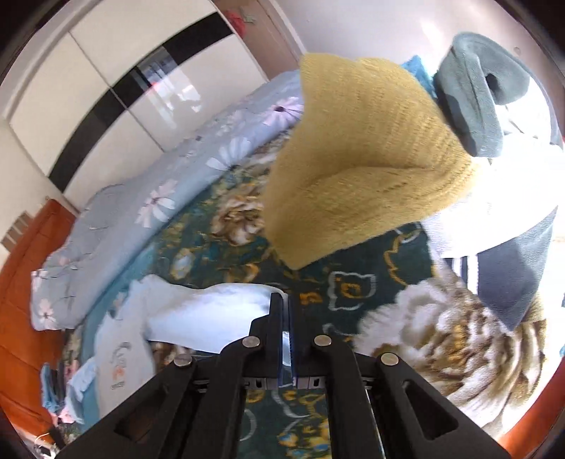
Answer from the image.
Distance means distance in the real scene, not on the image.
Q1. How far is point (465, 275) located from point (241, 248)? Answer in a sentence.
A1. A straight line from point (465, 275) to point (241, 248) would be 12.2 in long.

Q2. How far from the camera would you say point (313, 337) is? Answer in a sentence.
A2. The camera sees point (313, 337) at a depth of 3.2 in.

Q3. Work out whether point (215, 113) or point (109, 281) is the more distant one. Answer in a sentence.
A3. Between point (109, 281) and point (215, 113), the one that lies farther from the camera is point (215, 113).

Q4. Depth of point (245, 139) from the viewer? Answer in a sentence.
A4. In camera coordinates, point (245, 139) has a depth of 20.6 in.

Q5. For this image, determine the depth of point (465, 275). Answer in a sentence.
A5. Looking through the camera, point (465, 275) is about 5.8 in away.

Q6. Taking depth into account, what's the distance between point (313, 337) and point (109, 281)? Answer in a sentence.
A6. A straight line from point (313, 337) to point (109, 281) would be 32.7 in long.

Q7. how far away is point (241, 248) from the camera in this shot
Answer in a sentence.
A7. Along the camera's viewing axis, point (241, 248) is 13.5 in out.

